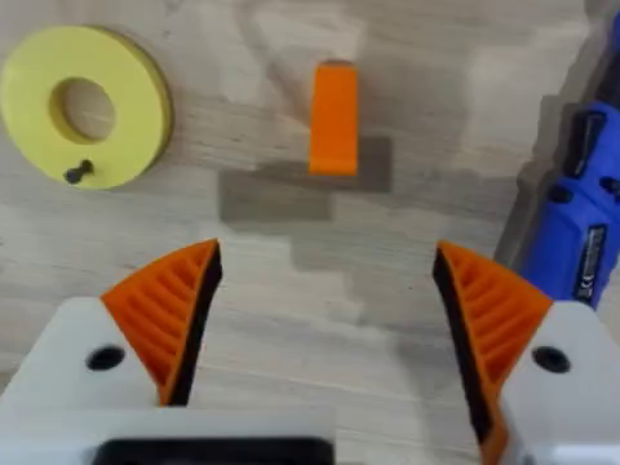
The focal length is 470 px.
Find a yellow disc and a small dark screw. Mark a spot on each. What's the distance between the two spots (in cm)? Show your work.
Yellow disc: at (65, 53), depth ≈ 24.6 cm
Small dark screw: at (75, 173), depth ≈ 25.7 cm
Offset in the image plane ≈ 6.2 cm
Depth offset = 25.7 - 24.6 = 1.1 cm
Distance = sqrt(offset in the image plane^2 + depth offset^2) = sqrt(6.2^2 + 1.1^2) = 6.3 cm
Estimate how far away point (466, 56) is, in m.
0.257
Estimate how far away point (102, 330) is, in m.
0.163
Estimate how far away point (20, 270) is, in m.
0.310
